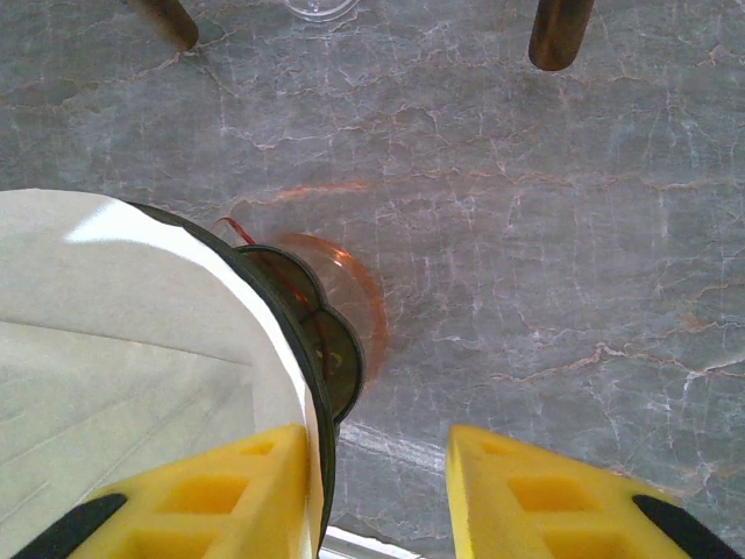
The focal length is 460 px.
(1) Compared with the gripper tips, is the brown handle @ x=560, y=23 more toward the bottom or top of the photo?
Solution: top
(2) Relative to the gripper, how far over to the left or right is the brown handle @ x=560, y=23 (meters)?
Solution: right 0.076 m
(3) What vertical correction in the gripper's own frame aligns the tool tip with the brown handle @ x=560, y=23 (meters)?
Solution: up 0.085 m
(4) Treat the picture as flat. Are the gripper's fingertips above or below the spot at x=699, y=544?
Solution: above
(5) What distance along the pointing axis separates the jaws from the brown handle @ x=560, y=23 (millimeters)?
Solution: ~146 mm
